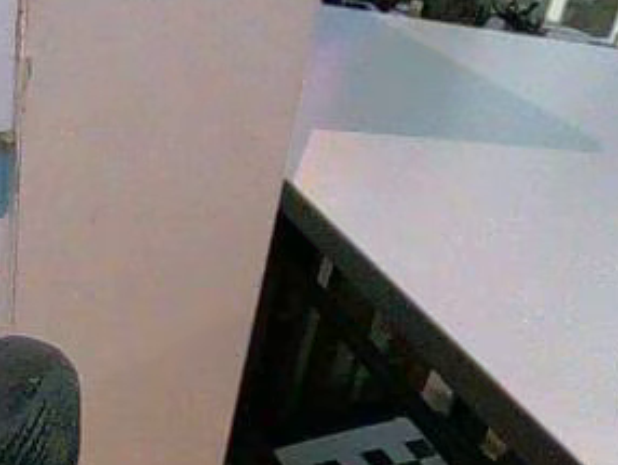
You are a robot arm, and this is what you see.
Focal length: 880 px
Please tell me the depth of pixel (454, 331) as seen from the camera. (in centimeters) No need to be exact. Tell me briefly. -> Looking through the camera, pixel (454, 331) is about 33 cm away.
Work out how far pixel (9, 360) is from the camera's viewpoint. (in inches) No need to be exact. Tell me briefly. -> Pixel (9, 360) is at a depth of 4 in.
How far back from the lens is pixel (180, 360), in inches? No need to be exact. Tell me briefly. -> The depth of pixel (180, 360) is 14 in.
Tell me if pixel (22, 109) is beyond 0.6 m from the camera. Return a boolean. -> False
